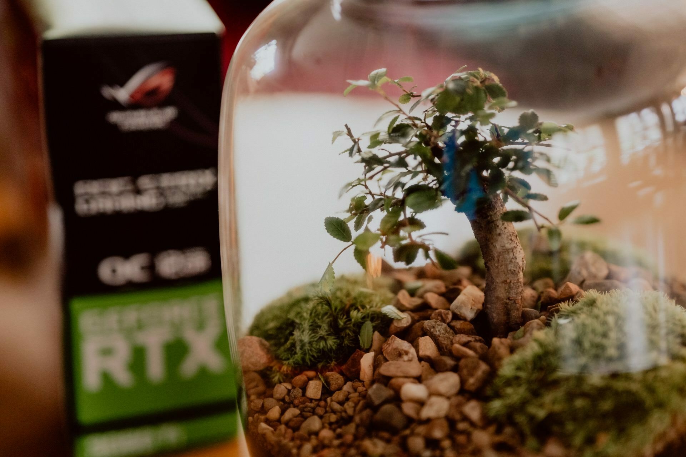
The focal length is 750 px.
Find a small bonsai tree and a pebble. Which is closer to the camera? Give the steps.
Small bonsai tree: pixel (452, 175), depth: about 33.1 cm
Pebble: pixel (588, 269), depth: about 38.1 cm
Comparison: 33.1 < 38.1
Closer to the camera: small bonsai tree
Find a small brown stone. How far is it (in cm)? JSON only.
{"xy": [401, 368], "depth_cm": 33.3}
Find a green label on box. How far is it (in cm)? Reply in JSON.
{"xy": [149, 353], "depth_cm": 44.3}
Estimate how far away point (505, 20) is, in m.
0.40
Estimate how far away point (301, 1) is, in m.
0.42
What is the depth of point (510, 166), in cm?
33.7
